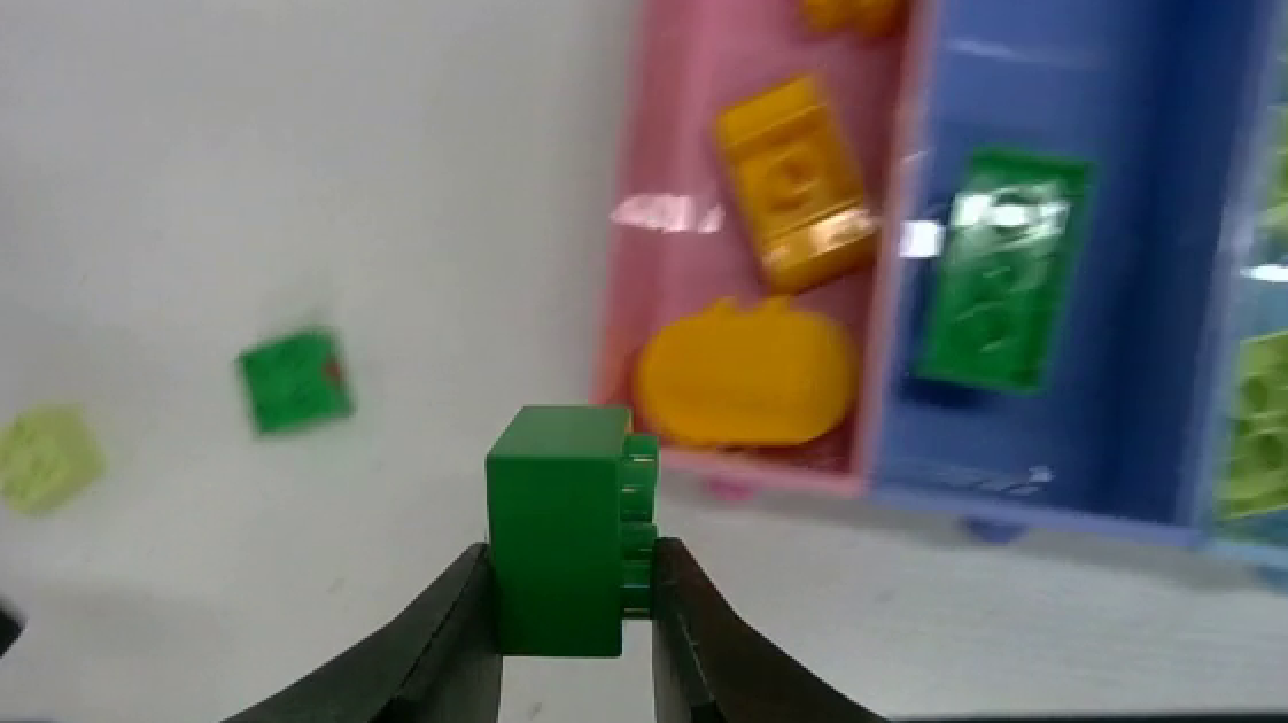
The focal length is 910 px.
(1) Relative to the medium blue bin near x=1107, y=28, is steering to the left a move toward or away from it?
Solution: Away from
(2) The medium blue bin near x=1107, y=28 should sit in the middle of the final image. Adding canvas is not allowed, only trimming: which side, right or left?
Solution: Left
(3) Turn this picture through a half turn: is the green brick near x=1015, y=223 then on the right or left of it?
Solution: Left
